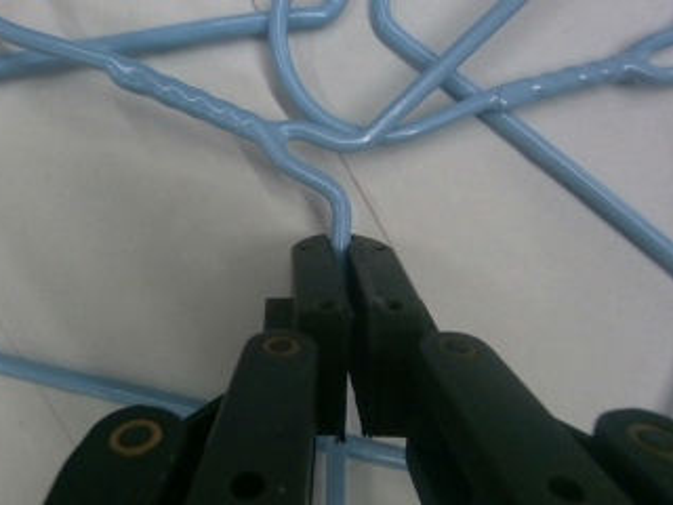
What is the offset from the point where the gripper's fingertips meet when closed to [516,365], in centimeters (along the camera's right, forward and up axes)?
(4.6, 0.5, -2.2)

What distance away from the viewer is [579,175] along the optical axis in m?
0.12

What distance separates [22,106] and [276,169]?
0.203 ft

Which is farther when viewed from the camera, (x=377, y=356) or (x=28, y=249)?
(x=28, y=249)

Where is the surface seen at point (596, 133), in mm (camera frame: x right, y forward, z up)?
(63, 116, 29)

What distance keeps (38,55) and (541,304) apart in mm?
135

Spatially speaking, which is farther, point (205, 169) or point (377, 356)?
point (205, 169)

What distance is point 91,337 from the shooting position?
10.6cm

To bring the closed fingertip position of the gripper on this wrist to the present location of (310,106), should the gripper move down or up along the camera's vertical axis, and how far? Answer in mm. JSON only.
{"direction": "up", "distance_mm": 40}

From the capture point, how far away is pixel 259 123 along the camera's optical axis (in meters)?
0.10

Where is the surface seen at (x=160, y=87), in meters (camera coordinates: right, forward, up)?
(-0.040, 0.101, 0.038)

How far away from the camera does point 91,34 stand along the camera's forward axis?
10.2cm

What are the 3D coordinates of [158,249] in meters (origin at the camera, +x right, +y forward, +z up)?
(-0.043, 0.107, 0.001)

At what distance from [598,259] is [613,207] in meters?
0.01

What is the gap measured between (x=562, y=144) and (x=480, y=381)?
0.08 m

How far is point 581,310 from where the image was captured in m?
0.12

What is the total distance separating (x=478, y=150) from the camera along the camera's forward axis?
113mm

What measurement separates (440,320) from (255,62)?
0.08 m

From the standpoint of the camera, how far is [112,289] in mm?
106

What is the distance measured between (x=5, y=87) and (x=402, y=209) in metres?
0.10

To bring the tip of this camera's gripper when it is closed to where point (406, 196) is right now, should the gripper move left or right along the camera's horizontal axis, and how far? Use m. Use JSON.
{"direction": "right", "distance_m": 0.018}

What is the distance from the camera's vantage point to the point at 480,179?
4.49 inches

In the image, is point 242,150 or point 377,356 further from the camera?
point 242,150

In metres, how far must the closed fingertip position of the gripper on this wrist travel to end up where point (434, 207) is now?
0.03

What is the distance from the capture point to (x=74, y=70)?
102 millimetres
